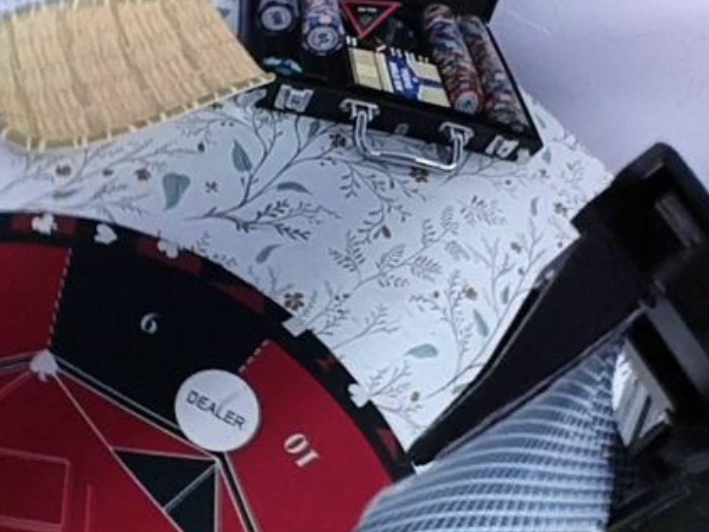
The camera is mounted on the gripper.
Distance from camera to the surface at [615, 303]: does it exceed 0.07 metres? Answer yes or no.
Yes

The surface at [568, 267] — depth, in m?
Approximately 0.13 metres

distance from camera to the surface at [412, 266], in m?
Approximately 0.43 metres

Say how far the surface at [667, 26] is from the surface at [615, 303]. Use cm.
Approximately 61 centimetres

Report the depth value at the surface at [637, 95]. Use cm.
Approximately 63 centimetres

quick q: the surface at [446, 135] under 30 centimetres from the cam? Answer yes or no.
No

